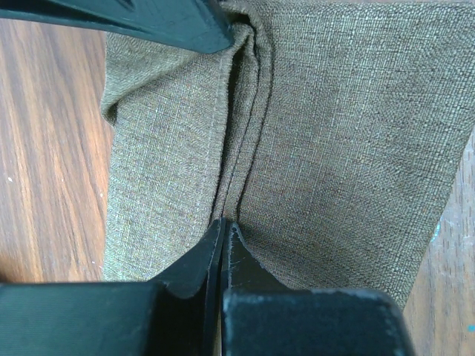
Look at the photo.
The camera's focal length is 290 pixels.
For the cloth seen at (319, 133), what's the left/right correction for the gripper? Right 41 mm.
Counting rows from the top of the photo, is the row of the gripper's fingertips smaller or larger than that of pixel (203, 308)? Smaller.
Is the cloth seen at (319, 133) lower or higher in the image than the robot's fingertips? Higher.
